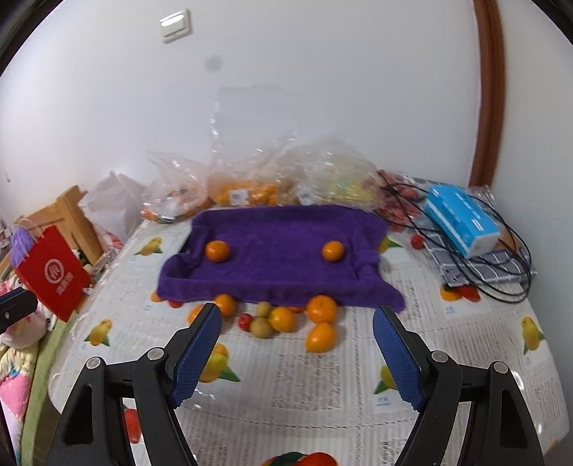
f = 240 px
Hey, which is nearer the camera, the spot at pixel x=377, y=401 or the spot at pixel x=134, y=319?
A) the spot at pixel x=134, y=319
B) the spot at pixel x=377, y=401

B

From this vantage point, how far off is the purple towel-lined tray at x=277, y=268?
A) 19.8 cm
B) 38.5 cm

B

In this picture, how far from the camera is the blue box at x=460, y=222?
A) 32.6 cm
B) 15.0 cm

A

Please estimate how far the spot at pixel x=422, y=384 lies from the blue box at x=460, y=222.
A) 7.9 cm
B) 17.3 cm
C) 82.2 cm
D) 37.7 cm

D

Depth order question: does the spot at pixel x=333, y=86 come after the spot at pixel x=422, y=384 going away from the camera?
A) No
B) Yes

B

